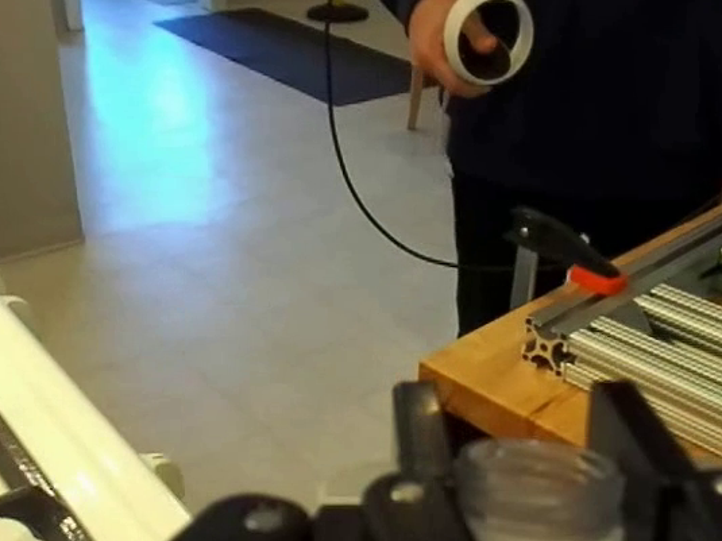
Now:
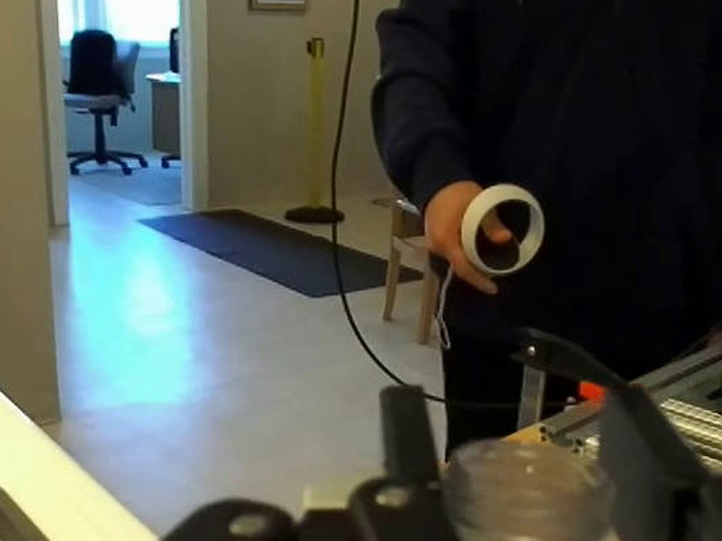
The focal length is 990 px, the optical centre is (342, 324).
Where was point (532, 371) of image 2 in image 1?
[525, 251]
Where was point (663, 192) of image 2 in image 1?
[682, 31]
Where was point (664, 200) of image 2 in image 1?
[683, 39]
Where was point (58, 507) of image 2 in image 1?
[45, 423]
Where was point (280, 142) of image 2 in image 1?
out of view
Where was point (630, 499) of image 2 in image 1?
on the gripper
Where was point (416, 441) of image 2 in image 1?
on the gripper
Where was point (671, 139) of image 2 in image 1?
out of view
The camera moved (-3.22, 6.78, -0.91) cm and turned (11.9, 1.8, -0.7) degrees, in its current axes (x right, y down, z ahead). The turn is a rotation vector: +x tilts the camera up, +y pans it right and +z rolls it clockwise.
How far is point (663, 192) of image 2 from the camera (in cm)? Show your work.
Match in image 1: (682, 31)
Lens distortion: small
Corrected for the turn = (682, 31) rotated by (-11.9, -1.8, 0.7) degrees = (638, 250)
Shift in y = 250 - 192 = 58 px
Pixels from centre = 250 - 324 = -74 px
Depth = (focal length · move down - pixels from centre · move ahead) / shift = (990 · 6.78 - (-74) · (-0.91)) / 58 = (6712.2 - 67.34) / 58 = 6644.86 / 58 = 114.6 cm
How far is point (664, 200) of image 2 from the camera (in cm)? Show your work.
Match in image 1: (683, 39)
Lens distortion: small
Corrected for the turn = (683, 39) rotated by (-11.9, -1.8, 0.7) degrees = (639, 257)
Shift in y = 257 - 200 = 57 px
Pixels from centre = 257 - 324 = -67 px
Depth = (focal length · move down - pixels from centre · move ahead) / shift = (990 · 6.78 - (-67) · (-0.91)) / 57 = (6712.2 - 60.97) / 57 = 6651.23 / 57 = 116.7 cm
